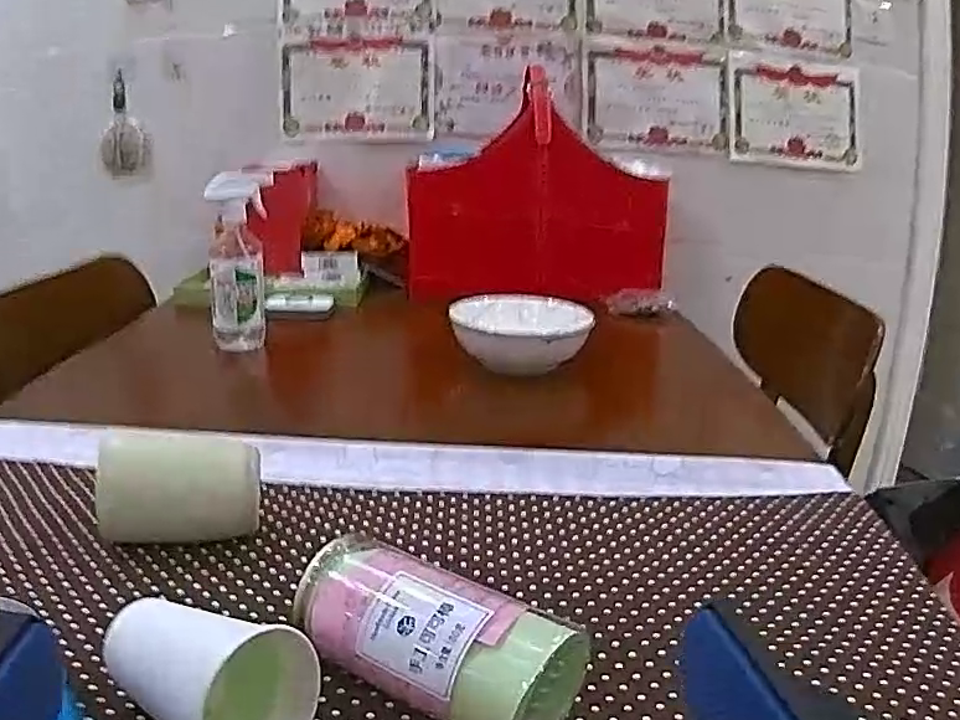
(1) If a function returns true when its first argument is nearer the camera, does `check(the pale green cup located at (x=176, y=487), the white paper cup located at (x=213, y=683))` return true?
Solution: No
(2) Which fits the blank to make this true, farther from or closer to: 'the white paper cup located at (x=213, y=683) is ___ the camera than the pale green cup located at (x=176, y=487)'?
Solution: Closer to
